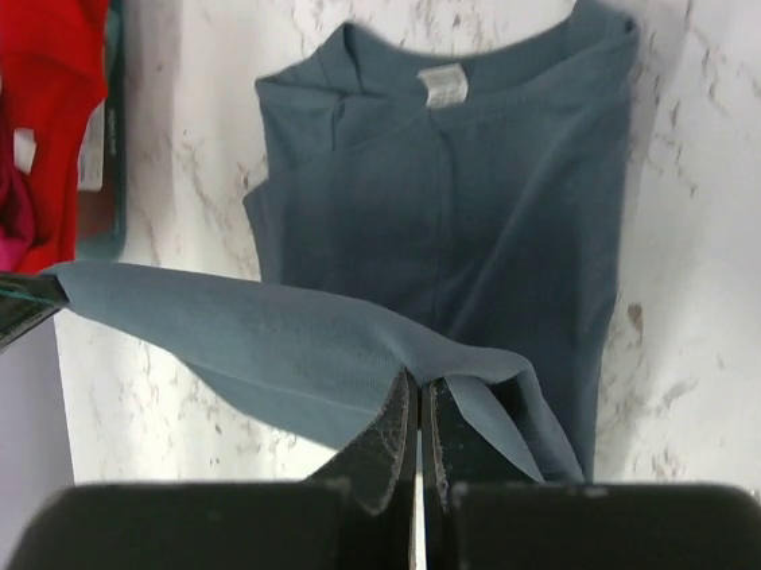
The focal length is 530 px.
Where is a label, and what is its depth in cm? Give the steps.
Position in the image: (447, 86)
Opposite edges: (427, 90), (466, 79)
Apparent size = √((466 - 427)² + (90 - 79)²) = 41 px
True size ≈ 2.3 cm
Distance from the camera = focal length × true size / apparent size = 530 × 2.3 / 41 = 29.7 cm
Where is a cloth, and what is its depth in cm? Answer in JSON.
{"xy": [465, 217], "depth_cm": 29.2}
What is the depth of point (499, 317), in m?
0.285
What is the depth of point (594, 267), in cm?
25.4
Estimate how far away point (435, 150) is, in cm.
29.4
